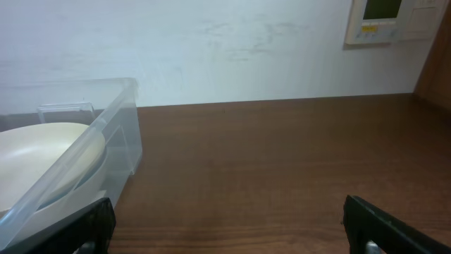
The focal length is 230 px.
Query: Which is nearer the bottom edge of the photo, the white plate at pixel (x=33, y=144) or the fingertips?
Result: The fingertips.
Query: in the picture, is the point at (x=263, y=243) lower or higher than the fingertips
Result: Lower.
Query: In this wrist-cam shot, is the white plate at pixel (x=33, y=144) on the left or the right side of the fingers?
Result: Left.
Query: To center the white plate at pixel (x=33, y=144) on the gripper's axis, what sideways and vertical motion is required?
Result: Left 307 mm and down 107 mm.
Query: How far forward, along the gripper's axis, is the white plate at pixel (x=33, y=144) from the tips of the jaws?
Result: 245 mm.
